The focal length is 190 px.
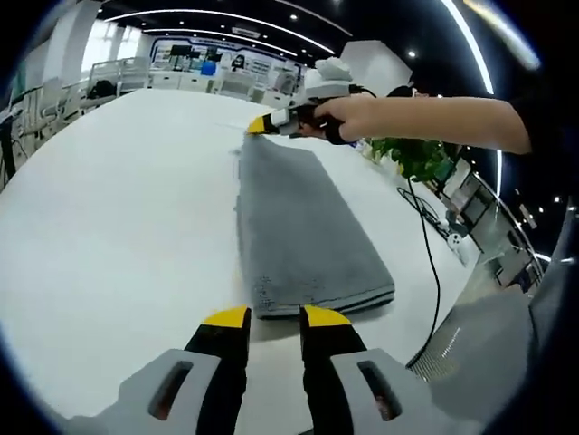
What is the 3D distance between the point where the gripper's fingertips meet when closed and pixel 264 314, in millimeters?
25

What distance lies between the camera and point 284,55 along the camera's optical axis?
15.607 feet

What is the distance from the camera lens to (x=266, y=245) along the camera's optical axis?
182 mm

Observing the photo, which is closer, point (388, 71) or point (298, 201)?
point (298, 201)

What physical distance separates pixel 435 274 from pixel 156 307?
18.82 inches

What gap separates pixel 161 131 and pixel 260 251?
34.9 cm

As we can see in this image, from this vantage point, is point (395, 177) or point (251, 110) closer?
point (251, 110)

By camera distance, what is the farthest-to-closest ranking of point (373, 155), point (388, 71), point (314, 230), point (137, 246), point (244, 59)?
point (244, 59) > point (388, 71) > point (373, 155) > point (314, 230) > point (137, 246)

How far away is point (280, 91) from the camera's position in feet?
9.284

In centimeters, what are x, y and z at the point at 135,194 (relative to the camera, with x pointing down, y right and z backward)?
(-3.1, -17.8, -17.8)

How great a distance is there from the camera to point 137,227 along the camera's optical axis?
0.152 metres

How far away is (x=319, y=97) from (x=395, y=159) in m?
0.601

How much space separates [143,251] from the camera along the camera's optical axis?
139mm

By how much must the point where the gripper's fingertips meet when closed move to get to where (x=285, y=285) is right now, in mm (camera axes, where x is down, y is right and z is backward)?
(4, 4, -31)

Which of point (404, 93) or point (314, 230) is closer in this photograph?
point (314, 230)

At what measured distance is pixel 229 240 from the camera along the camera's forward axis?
191mm

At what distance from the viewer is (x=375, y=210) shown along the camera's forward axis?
15.82 inches

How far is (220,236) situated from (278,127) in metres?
0.199

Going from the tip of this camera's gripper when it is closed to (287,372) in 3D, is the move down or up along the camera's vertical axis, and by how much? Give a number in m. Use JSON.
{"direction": "down", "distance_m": 0.065}

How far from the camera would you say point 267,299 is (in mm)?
141

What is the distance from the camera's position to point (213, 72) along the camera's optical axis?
2.375 m

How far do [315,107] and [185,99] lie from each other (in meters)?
0.653

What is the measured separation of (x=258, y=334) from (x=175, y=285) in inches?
3.05

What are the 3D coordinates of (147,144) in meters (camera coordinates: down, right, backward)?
(-0.137, -0.244, -0.262)

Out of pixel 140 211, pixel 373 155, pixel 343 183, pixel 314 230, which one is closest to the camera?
pixel 140 211

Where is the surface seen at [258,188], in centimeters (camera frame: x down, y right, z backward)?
(-4.1, -3.3, -24.6)

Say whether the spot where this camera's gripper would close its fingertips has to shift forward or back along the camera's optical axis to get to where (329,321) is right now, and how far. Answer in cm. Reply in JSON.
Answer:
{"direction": "back", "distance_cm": 3.4}
